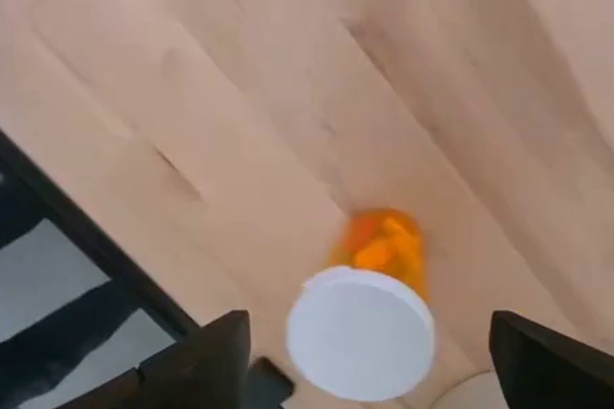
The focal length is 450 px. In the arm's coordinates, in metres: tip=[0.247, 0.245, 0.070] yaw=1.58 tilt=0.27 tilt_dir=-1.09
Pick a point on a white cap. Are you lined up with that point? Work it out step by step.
White cap: pixel (361, 339)
Where the gripper would land: (386, 288)
Offset right in the image ≈ -0.006 m
Offset up in the image ≈ -0.017 m
Image right, in the arm's axes = (cos(yaw), sin(yaw)) = (cos(1.58), sin(1.58)) = (-0.009, 1.000)
Image up, in the arm's axes = (-sin(yaw), cos(yaw)) = (-1.000, -0.009)
Move = offset right * image right + offset up * image up = -0.006 * (-0.009, 1.000) + (-0.017) * (-1.000, -0.009) = (0.017, -0.006) m
Target = tip + move = (0.247, 0.245) + (0.017, -0.006) = (0.264, 0.239) m
Length of the move = sqrt(0.017^2 + (-0.006)^2) = 0.018 m
Lined up (within 0.02 m)? 0.018 < 0.02, so yes
